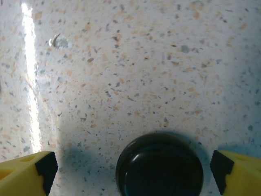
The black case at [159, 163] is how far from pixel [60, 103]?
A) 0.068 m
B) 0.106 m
A) 0.068 m
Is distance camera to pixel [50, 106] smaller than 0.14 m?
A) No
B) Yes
B) Yes
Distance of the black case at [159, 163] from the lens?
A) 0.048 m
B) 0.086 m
B) 0.086 m
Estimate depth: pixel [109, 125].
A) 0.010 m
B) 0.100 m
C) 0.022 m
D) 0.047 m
B) 0.100 m
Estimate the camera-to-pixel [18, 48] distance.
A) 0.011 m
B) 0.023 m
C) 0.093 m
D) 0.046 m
C) 0.093 m
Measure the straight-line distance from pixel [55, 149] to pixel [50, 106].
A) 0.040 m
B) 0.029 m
B) 0.029 m
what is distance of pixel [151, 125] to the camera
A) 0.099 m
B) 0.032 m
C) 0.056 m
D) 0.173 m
A) 0.099 m
